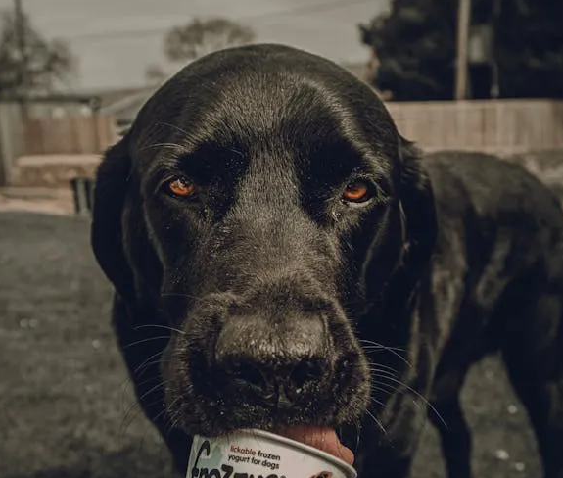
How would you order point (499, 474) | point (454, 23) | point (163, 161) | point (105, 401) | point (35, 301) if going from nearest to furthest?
point (163, 161) → point (499, 474) → point (105, 401) → point (35, 301) → point (454, 23)

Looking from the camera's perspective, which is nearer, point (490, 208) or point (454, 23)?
point (490, 208)

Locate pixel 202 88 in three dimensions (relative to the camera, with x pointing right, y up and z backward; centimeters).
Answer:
(-26, 48, -239)

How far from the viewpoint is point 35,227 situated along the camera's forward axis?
47.8 feet

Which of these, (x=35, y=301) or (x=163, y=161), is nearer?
(x=163, y=161)

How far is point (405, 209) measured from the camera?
2.74 metres

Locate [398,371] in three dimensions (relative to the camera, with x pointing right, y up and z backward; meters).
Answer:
(0.39, -0.45, -2.52)

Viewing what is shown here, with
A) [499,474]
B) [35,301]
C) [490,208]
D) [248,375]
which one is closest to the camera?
[248,375]

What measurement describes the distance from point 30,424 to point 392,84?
882 inches

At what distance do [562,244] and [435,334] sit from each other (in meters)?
0.94

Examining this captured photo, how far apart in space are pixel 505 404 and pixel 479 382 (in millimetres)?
400

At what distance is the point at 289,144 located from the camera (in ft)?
7.23

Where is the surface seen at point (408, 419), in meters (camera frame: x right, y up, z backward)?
(0.43, -0.62, -2.55)

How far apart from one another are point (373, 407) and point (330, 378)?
70 cm

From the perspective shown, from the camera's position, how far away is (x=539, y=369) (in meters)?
3.31

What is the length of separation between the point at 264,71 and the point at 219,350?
3.66 feet

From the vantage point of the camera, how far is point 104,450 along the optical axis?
4.16 metres

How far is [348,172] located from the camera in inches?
87.8

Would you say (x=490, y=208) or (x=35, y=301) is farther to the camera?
(x=35, y=301)

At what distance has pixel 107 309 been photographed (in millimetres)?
7154

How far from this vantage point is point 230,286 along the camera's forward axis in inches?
73.3

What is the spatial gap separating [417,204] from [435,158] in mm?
844

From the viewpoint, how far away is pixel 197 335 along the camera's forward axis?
1805mm
